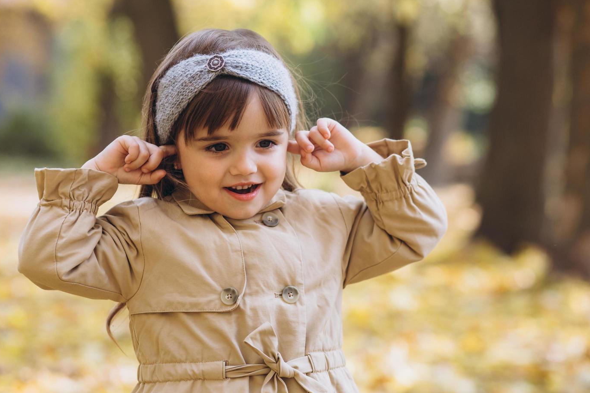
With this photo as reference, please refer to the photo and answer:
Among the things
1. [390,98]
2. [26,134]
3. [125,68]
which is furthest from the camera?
[26,134]

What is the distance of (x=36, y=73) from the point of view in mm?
21763

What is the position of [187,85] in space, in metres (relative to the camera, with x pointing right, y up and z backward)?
(-0.29, 0.30, -1.83)

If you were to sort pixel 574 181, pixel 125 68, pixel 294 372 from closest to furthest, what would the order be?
pixel 294 372 → pixel 574 181 → pixel 125 68

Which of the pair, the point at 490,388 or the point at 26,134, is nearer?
the point at 490,388

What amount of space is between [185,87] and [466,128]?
2332 centimetres

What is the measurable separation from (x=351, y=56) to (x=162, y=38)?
15487mm

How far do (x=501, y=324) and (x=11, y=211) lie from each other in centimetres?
828

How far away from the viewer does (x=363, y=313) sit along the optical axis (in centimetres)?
498

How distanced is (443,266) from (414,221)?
478 centimetres

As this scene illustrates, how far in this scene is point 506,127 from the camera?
23.3 ft

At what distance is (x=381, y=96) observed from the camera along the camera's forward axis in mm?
23613

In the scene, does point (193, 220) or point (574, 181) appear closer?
point (193, 220)

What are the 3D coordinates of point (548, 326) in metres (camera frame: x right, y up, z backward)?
(1.76, -0.90, -4.68)

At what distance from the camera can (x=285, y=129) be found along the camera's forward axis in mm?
1915

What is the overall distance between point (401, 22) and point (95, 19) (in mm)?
6433

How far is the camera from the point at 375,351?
13.9 ft

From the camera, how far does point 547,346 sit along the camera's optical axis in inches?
170

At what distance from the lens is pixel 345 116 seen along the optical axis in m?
2.55

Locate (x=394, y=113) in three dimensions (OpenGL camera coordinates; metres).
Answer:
(1.33, 1.10, -9.04)

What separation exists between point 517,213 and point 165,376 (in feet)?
19.4

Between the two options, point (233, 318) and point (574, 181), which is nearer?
point (233, 318)

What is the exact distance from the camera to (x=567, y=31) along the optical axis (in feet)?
21.6
